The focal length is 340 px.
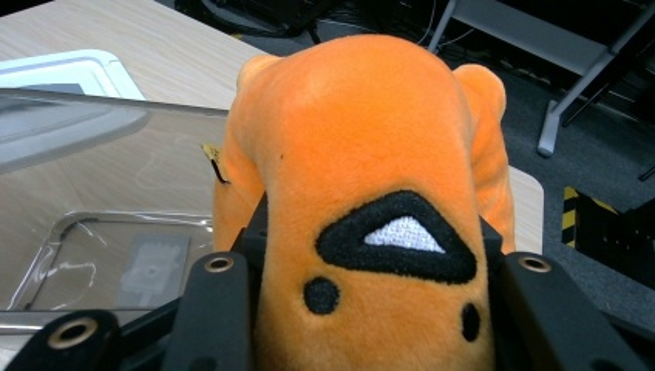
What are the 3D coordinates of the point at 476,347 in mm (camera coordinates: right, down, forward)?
(28, 30, 62)

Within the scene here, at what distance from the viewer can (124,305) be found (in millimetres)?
283

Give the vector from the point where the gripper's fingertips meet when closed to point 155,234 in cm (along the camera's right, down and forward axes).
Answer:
(-17.6, 4.1, 21.4)

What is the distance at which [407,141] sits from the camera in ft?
0.229

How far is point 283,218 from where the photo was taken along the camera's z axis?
7.0 centimetres

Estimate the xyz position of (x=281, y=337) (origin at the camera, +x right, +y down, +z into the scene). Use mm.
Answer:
(-9, 29, 64)

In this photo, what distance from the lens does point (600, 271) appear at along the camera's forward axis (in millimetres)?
1233

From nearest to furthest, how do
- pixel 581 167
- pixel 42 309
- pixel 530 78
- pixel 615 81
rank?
pixel 42 309, pixel 581 167, pixel 615 81, pixel 530 78

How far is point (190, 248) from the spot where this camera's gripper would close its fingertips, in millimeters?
261

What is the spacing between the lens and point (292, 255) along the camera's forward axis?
0.067 metres

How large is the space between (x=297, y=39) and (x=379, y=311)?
1915mm

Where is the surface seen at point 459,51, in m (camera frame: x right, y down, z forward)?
(0.818, -0.822, 2.060)

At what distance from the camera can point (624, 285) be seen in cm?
121.5

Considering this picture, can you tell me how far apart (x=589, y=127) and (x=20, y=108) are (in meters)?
2.352

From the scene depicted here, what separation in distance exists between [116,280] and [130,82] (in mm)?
276

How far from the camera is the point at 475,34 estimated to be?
2.017m

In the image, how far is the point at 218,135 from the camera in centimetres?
27.4

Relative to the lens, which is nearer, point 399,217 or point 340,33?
point 399,217

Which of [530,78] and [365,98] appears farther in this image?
[530,78]

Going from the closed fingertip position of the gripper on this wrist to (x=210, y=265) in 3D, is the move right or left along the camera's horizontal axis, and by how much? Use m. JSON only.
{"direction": "left", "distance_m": 0.034}

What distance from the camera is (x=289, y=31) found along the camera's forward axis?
1.793m

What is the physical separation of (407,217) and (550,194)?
1.677 m

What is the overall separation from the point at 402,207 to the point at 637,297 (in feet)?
5.305

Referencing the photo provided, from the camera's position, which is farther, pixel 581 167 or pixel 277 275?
pixel 581 167

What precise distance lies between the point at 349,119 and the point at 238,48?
54.2 cm

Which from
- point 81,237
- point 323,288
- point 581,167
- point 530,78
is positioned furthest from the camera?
point 530,78

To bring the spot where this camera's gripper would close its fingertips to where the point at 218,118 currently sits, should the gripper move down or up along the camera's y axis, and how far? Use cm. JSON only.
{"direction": "up", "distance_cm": 5.8}
